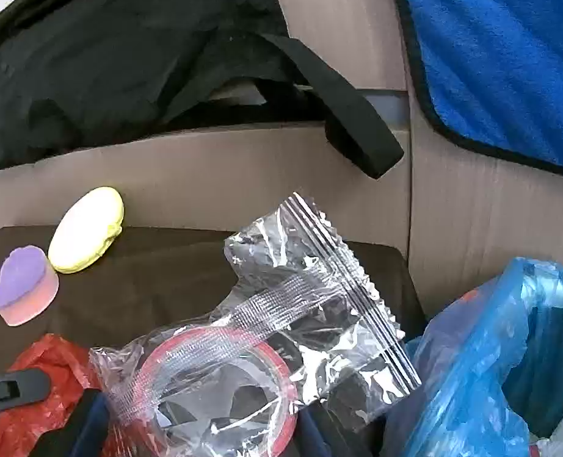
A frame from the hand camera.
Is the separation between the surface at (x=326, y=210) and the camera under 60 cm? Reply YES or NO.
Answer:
YES.
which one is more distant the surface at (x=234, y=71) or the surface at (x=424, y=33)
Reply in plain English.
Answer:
Looking at the surface at (x=234, y=71) and the surface at (x=424, y=33), the one further back is the surface at (x=234, y=71).
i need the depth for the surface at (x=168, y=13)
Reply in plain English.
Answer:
In camera coordinates, the surface at (x=168, y=13) has a depth of 24.1 cm.
